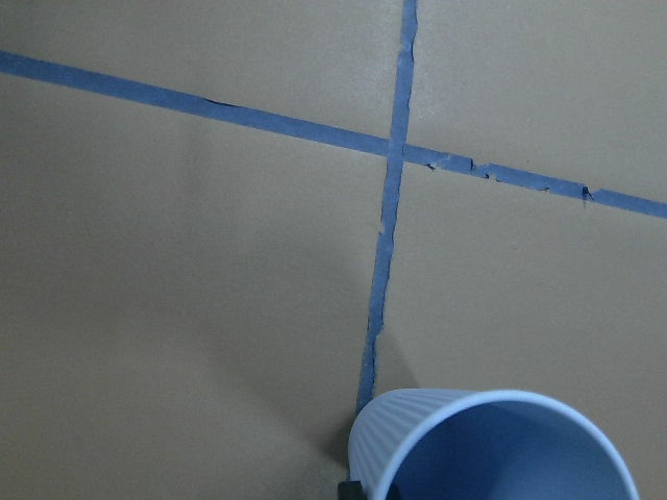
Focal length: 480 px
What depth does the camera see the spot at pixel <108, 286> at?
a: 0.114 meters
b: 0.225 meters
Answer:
b
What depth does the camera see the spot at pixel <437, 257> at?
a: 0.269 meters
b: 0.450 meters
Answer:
a
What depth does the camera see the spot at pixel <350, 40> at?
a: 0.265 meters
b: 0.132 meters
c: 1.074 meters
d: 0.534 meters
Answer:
a
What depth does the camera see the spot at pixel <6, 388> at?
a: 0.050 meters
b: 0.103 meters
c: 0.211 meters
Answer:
c
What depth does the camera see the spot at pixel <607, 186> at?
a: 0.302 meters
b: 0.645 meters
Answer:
a
